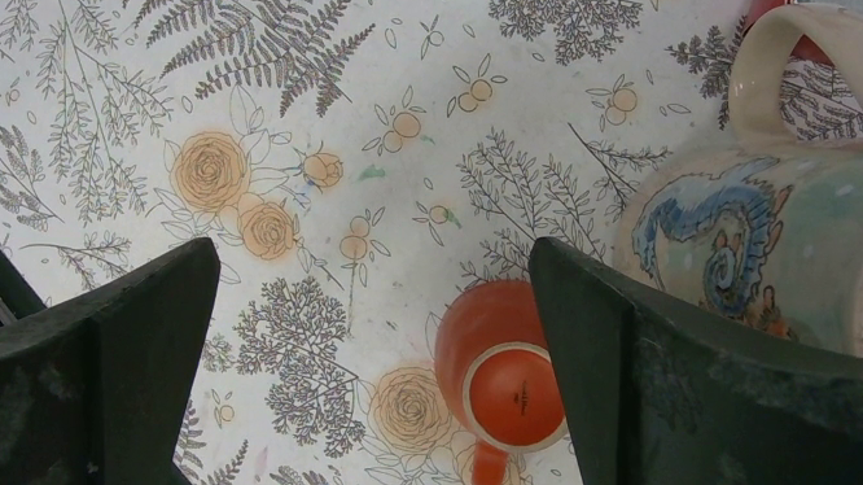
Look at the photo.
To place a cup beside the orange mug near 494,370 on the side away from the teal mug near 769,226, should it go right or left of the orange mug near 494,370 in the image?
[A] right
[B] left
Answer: B
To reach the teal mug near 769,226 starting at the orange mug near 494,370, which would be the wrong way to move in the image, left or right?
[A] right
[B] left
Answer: B
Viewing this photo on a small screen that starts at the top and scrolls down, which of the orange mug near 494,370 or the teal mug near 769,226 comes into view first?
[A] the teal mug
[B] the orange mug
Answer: A
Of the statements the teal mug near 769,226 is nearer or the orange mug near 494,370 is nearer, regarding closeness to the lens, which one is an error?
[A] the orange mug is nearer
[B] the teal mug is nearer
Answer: A
